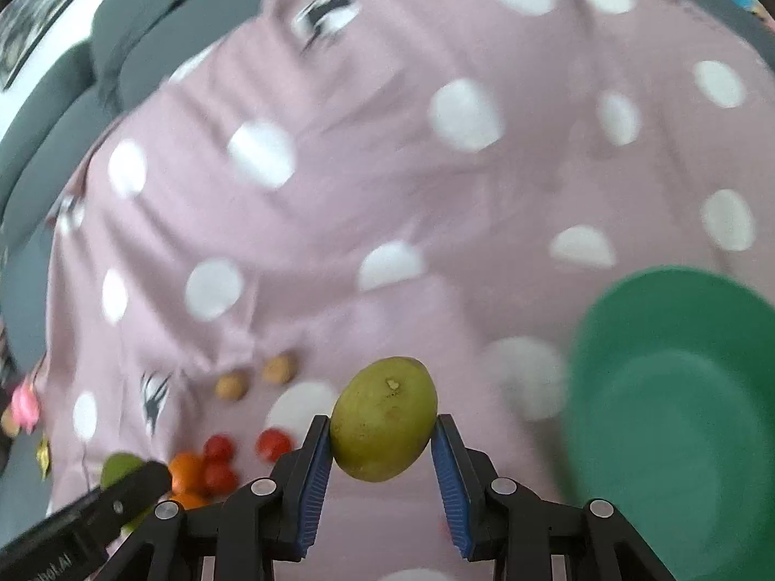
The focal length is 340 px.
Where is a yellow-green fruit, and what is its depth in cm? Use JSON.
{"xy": [383, 417], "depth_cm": 10.3}
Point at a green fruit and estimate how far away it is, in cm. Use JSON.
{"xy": [120, 464], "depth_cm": 11.8}
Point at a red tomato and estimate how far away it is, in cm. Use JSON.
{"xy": [272, 442], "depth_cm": 23.8}
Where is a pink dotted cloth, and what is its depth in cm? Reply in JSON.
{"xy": [435, 179], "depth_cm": 29.5}
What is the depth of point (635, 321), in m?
0.174
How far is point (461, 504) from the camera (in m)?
0.077
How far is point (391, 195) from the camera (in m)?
0.304
